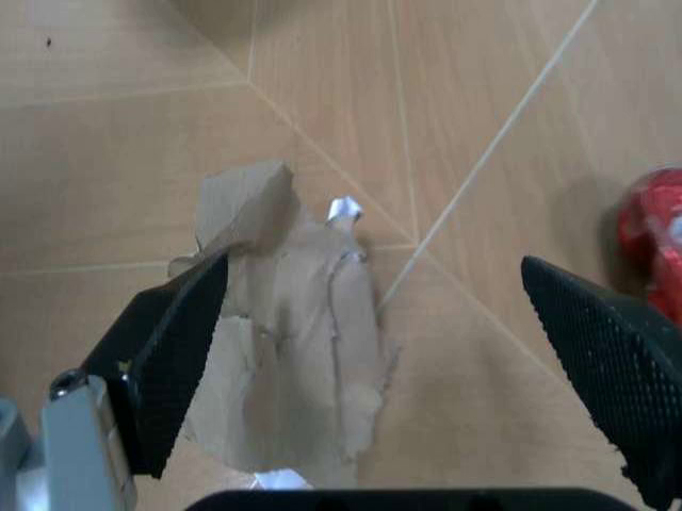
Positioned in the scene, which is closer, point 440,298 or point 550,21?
point 440,298

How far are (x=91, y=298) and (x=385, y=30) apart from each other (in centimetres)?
32.5

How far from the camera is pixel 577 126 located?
0.951 feet

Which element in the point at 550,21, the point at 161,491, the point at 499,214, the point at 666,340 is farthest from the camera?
the point at 550,21

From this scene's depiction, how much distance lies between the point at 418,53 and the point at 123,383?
334 millimetres

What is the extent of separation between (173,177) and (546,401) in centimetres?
32.1

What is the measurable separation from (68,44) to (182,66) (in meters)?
0.148

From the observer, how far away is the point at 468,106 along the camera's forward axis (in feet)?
1.005

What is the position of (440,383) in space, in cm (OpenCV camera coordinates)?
(6.8, 6.4, 23.1)

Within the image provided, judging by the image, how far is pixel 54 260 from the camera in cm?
28.9

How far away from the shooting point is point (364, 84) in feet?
1.066

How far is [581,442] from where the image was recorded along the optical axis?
212 mm

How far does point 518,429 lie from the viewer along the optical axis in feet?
0.715

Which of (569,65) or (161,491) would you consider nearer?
(161,491)

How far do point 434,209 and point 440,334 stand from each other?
0.253 feet

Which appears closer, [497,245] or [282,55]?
[497,245]

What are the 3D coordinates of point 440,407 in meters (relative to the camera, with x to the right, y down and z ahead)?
(0.066, 0.074, 0.226)

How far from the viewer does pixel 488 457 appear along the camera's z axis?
0.214m

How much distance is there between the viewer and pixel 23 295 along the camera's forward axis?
0.919 ft

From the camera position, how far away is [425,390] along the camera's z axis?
0.230 m

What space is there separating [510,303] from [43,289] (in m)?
0.369

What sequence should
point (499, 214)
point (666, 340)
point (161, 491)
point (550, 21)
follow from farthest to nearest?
point (550, 21), point (499, 214), point (161, 491), point (666, 340)

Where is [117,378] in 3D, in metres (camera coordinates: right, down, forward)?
(-0.045, 0.019, 0.069)
